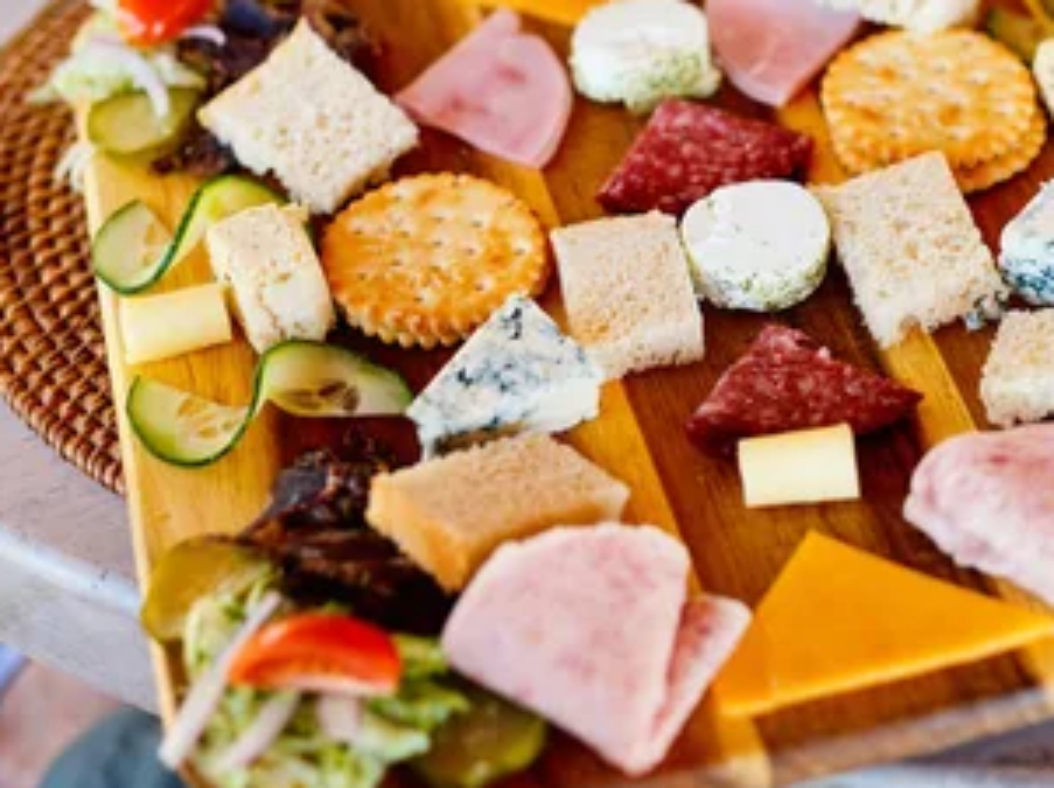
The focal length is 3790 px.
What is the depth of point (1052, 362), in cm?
85.0
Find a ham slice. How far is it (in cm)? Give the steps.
Location: (597, 635)
Endpoints: (460, 600), (719, 667)
Apparent size = sqrt((719 - 460)^2 + (667 - 600)^2) = 268 px
Actual size: about 5.6 cm
Distance = focal length * actual size / apparent size = 3790 * 5.6 / 268 = 79.2 cm
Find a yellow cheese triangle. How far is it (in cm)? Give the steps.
Location: (863, 628)
Endpoints: (723, 670), (1048, 614)
Apparent size = sqrt((1048 - 723)^2 + (670 - 614)^2) = 330 px
Actual size: about 7.0 cm
Distance = focal length * actual size / apparent size = 3790 * 7.0 / 330 = 80.4 cm
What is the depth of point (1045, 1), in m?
0.987
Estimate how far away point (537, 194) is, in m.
0.935
